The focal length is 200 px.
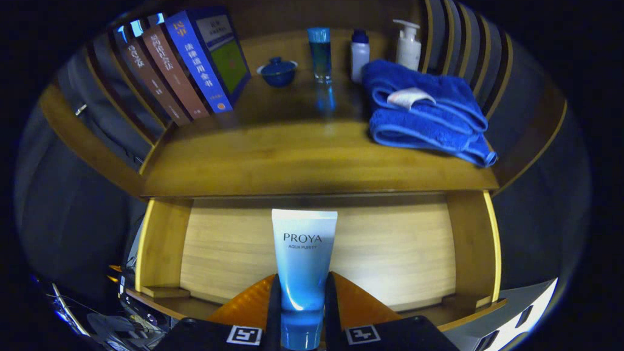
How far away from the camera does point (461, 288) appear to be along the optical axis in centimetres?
19.4

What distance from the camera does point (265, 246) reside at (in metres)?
0.286

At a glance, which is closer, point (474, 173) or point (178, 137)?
point (474, 173)

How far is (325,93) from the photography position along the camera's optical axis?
340 millimetres

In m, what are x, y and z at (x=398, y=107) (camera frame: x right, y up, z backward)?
(0.105, 0.098, -0.216)

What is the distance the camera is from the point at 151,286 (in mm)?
185

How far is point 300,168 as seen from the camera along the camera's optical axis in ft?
0.804

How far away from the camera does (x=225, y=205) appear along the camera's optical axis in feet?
1.100

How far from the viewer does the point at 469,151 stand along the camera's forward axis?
22.1 centimetres

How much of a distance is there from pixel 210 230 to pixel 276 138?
0.217m

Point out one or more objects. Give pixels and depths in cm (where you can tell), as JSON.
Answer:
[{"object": "tall blue bottle", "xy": [319, 53], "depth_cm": 29.5}, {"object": "pump bottle", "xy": [408, 44]}, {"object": "small blue lidded bowl", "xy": [277, 71], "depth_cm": 32.0}, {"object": "small white bottle", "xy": [360, 53], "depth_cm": 27.9}, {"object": "pulled-open wooden drawer", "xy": [398, 252], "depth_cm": 26.3}, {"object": "white-to-blue cosmetic tube", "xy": [302, 263]}]

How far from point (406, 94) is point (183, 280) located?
0.484 metres

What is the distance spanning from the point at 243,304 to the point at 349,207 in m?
0.251

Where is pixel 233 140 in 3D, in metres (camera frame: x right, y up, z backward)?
(-0.121, 0.066, -0.289)

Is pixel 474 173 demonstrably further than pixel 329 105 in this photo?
No

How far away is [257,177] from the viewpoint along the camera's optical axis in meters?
0.242

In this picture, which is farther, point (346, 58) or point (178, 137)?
point (346, 58)

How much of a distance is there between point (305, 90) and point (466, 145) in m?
0.294
